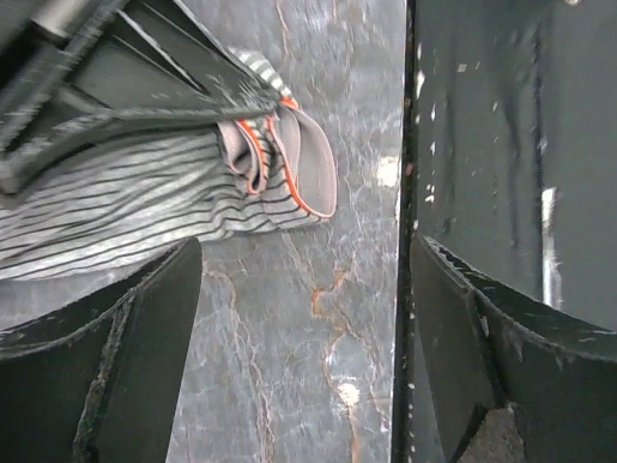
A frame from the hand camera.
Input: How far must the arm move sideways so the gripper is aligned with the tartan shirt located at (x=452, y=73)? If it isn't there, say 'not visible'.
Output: not visible
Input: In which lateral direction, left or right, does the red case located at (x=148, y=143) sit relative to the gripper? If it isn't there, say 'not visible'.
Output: not visible
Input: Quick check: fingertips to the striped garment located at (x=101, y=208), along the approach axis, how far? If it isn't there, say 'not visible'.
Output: About 2.8 in.
